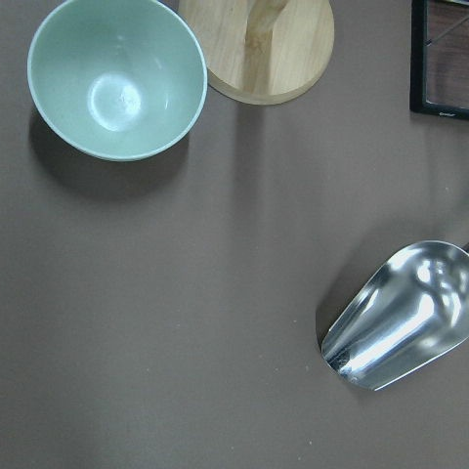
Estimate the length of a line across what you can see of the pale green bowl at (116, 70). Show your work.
Real size ≈ 13.3 cm
Opposite edges: (28, 80), (206, 80)
Size in the image = 206 - 28 = 178 px
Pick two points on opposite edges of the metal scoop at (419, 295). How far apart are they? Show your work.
Real size ≈ 9.4 cm
Opposite edges: (386, 262), (463, 339)
Size in the image = √((463 - 386)² + (339 - 262)²) = 109 px
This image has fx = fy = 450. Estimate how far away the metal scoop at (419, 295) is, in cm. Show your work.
Distance = focal length · real size / size in the image = 450 · 9.4 / 109 = 38.8 cm
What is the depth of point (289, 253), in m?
0.409
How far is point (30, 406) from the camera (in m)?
0.358
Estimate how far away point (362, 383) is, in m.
0.398
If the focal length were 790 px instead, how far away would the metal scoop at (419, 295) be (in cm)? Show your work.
Distance = focal length · real size / size in the image = 790 · 9.4 / 109 = 68.1 cm
